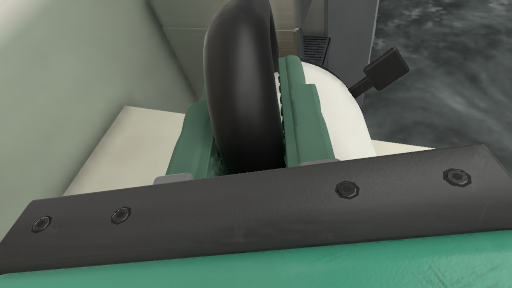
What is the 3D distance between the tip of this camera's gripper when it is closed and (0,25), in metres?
0.432

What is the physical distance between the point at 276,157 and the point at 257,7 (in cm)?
5.9

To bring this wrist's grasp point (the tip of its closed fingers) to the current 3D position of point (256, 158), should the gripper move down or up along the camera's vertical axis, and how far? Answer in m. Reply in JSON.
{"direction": "down", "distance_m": 0.037}

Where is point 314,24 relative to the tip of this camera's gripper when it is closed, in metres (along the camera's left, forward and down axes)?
(-0.170, 0.706, -0.316)

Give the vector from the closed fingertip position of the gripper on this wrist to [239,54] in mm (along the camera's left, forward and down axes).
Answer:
(5, -60, 5)

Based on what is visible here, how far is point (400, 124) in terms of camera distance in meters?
1.433

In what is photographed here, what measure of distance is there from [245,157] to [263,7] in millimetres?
70

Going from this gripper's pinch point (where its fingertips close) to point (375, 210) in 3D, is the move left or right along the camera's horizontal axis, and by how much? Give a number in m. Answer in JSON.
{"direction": "right", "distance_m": 0.022}

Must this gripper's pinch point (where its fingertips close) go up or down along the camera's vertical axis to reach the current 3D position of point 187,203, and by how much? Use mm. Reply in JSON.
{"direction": "down", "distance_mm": 46}

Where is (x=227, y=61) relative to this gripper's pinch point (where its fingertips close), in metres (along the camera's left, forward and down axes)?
(0.009, -0.060, 0.008)

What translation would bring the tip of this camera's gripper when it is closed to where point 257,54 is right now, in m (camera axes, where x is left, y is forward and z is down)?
(0.000, -0.058, 0.005)

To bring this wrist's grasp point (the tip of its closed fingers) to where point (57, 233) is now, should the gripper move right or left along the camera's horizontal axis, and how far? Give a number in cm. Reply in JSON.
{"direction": "left", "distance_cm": 4.5}

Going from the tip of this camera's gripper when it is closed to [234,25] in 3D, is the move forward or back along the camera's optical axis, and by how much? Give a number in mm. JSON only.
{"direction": "back", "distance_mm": 55}

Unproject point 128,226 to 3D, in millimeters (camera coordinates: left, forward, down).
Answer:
(28, 64, 18)

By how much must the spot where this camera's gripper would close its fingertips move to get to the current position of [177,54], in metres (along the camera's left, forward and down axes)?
(0.193, 0.573, -0.188)

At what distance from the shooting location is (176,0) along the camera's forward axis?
58.8 cm

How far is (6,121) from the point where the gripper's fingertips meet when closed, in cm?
43.7

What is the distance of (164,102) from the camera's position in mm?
729

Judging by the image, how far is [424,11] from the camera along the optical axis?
73.10 inches

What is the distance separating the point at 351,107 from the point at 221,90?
15.3cm
